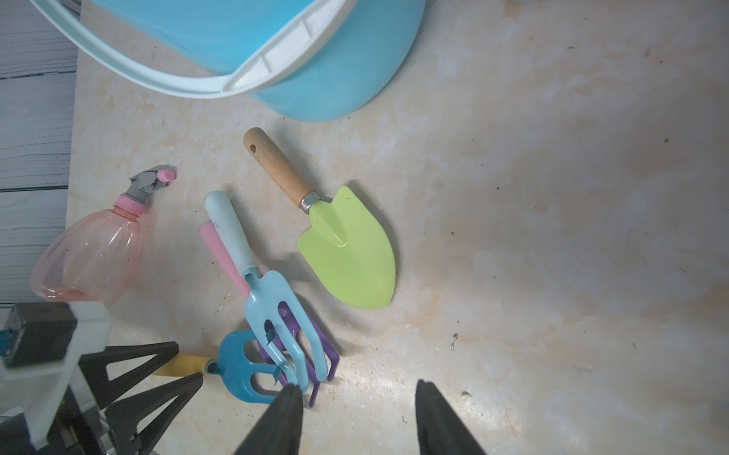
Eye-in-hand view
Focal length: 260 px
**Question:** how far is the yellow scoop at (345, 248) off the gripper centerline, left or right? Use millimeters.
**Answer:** Left: 13 mm.

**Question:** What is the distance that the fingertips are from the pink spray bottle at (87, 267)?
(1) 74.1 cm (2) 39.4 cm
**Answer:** (2)

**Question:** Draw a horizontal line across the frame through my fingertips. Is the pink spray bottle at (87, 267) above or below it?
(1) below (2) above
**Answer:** (2)

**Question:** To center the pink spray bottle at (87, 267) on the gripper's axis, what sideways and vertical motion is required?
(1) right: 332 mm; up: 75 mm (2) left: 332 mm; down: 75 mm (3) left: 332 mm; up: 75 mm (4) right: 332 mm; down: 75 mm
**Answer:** (2)

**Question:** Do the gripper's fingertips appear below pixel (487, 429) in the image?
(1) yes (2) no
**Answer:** (2)

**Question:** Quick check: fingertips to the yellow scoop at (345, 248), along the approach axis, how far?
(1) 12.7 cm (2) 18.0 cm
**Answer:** (1)

